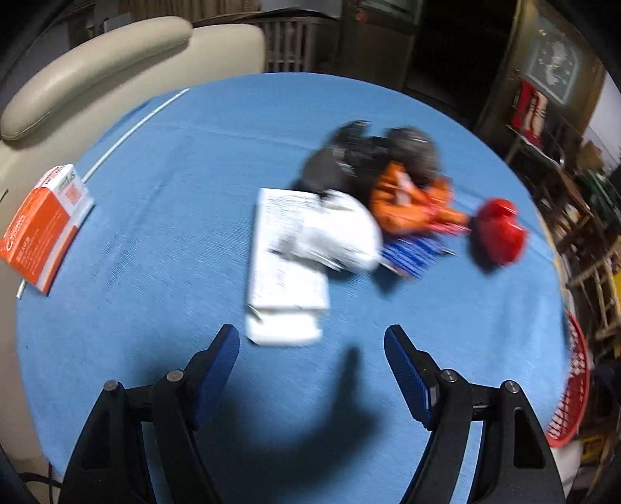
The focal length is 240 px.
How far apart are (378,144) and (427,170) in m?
0.042

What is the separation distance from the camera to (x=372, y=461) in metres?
0.106

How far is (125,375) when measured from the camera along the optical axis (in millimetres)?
117

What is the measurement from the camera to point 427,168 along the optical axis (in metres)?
0.151

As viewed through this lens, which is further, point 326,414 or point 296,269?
point 296,269

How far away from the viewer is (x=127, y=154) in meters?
0.255

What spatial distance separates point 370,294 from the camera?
6.60 inches

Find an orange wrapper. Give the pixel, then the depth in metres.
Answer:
(408,202), 0.151 metres

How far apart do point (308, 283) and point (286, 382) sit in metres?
0.063

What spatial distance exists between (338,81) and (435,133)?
29.0cm

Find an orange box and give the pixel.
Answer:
[42, 229]

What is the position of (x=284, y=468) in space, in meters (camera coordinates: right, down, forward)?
(-0.015, 0.120, 0.102)

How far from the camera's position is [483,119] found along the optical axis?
5.172ft

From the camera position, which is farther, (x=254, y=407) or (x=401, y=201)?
(x=401, y=201)

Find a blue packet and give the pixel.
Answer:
[415, 252]

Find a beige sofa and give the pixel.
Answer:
[116,62]

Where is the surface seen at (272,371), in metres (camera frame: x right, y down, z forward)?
(-0.023, 0.065, 0.135)

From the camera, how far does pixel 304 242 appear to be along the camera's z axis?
0.482 ft

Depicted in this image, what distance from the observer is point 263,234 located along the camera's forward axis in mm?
164

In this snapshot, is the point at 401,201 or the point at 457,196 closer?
the point at 401,201

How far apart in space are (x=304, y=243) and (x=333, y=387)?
0.092 meters

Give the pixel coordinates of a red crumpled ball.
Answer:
[498, 236]

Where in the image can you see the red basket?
[574, 387]
